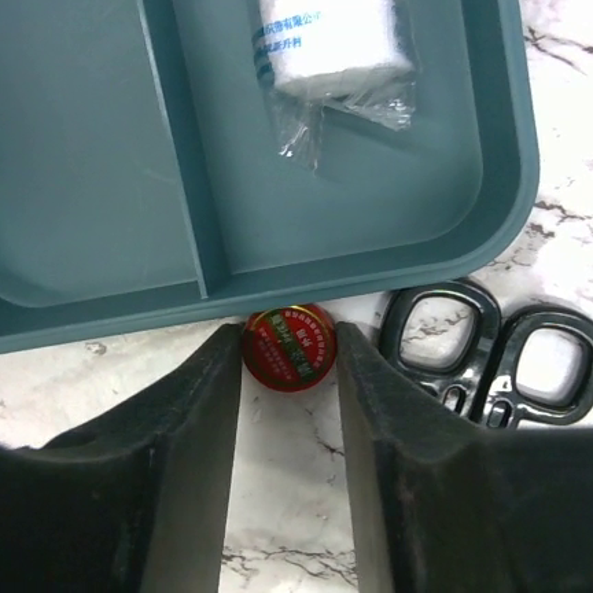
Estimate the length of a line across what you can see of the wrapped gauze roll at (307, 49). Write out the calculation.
Actual span ≈ 3.3 cm
Opposite edges: (254, 56), (402, 39)
Apparent span = √((402 - 254)² + (56 - 39)²) = 149 px
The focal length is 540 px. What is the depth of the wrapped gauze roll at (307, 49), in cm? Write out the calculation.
Distance from the camera = focal length · actual span / apparent span = 540 · 3.3 / 149 = 12.0 cm
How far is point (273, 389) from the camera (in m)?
0.147
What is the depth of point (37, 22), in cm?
14.1
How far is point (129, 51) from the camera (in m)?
0.141
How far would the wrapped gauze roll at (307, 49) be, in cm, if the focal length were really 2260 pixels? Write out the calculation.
Distance from the camera = focal length · actual span / apparent span = 2260 · 3.3 / 149 = 50.1 cm
